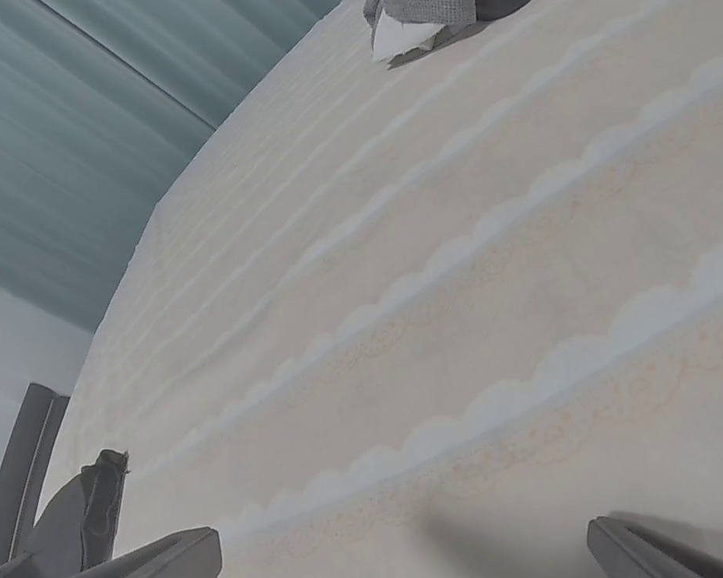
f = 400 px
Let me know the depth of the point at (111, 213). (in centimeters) roughly 177 cm
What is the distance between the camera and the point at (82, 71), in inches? roughly 52 in
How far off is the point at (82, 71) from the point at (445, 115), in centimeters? roughly 172 cm
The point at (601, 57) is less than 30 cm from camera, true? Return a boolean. true
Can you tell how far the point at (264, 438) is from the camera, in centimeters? roughly 21 cm
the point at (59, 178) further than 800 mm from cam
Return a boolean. true
